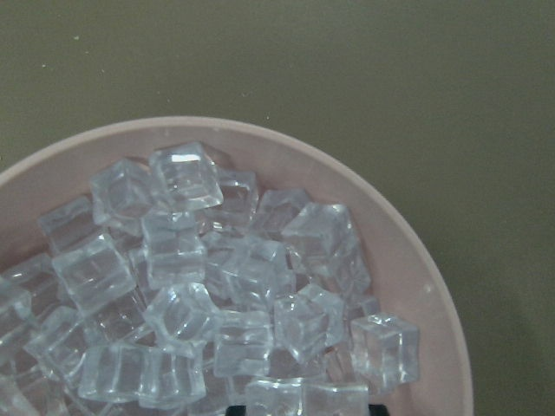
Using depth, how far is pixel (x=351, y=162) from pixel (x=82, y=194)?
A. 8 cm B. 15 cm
B
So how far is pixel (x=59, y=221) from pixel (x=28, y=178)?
3 cm.
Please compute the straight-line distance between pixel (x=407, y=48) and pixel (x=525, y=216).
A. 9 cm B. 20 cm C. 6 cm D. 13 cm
D
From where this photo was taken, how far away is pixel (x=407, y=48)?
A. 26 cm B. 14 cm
A
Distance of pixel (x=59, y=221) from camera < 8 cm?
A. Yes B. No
B
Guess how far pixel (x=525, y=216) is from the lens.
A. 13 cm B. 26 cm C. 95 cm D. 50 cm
B
